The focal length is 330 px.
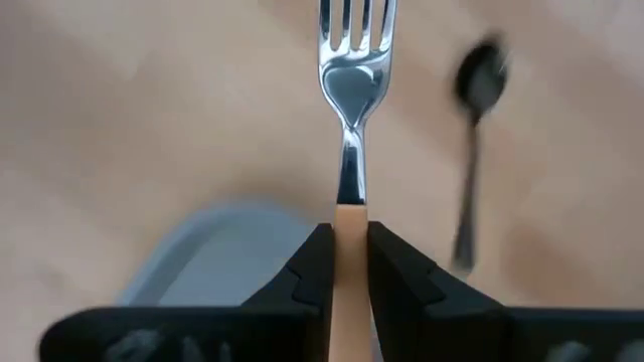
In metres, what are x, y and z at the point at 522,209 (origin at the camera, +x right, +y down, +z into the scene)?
(0.153, 0.023, 0.247)

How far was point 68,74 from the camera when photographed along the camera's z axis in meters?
0.218

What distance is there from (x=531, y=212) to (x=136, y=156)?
0.293 metres

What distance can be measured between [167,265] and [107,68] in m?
0.140

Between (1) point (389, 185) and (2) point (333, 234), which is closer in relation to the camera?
(2) point (333, 234)

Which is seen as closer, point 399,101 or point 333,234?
point 333,234

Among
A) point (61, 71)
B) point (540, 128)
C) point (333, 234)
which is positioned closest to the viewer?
point (333, 234)

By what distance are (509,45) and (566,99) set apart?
0.059 metres

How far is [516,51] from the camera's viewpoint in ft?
0.774

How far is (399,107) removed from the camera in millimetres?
235

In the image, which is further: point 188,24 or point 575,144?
point 575,144

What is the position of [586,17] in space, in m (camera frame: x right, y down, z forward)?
(0.193, -0.118, 0.237)

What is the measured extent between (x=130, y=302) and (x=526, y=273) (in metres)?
0.289

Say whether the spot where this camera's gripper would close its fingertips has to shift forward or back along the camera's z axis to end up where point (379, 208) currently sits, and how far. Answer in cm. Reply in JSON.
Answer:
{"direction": "forward", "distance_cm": 13.1}

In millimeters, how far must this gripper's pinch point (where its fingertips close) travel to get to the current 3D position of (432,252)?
159

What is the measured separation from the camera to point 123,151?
0.226m

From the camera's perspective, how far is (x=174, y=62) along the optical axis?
0.222m

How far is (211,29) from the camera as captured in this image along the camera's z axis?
222mm

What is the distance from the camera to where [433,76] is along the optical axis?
234 millimetres

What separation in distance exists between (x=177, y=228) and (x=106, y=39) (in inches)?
5.38

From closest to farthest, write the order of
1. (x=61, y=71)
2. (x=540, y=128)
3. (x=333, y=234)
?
(x=333, y=234) → (x=61, y=71) → (x=540, y=128)

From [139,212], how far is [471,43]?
26.6cm

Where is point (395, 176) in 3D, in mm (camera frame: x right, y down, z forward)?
(54, -2, 239)

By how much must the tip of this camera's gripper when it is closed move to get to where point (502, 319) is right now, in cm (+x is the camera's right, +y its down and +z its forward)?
(1.1, -0.2, -7.0)

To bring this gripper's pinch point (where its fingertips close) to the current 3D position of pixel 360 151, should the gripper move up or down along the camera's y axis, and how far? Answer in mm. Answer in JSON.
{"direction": "up", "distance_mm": 27}

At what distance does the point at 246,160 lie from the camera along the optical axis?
0.760 ft

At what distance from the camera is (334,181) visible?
23.7 cm
